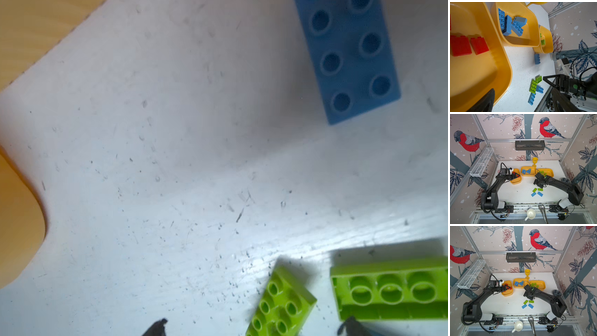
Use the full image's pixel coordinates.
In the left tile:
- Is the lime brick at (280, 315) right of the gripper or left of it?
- For the lime brick at (280, 315), it's right.
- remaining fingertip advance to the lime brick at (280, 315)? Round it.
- Close to 4 centimetres.
